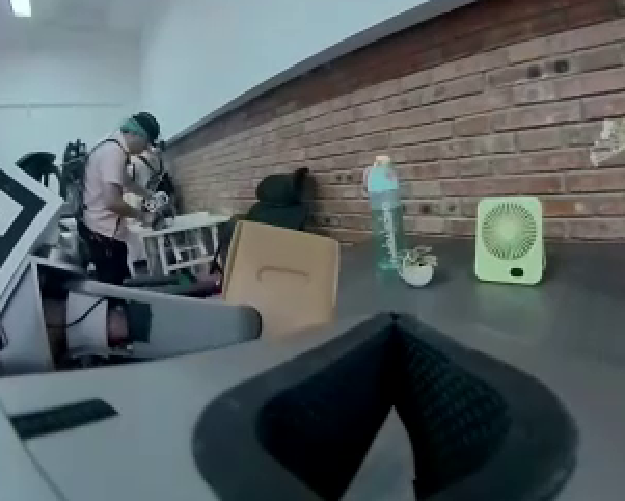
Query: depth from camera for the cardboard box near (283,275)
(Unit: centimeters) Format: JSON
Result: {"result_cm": 23.4}
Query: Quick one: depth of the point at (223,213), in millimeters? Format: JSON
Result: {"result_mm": 2375}
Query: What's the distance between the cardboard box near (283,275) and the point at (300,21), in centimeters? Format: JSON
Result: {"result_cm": 116.2}
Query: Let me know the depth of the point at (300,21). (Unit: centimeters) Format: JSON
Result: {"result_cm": 100.5}
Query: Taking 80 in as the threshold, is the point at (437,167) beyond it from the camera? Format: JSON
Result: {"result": false}
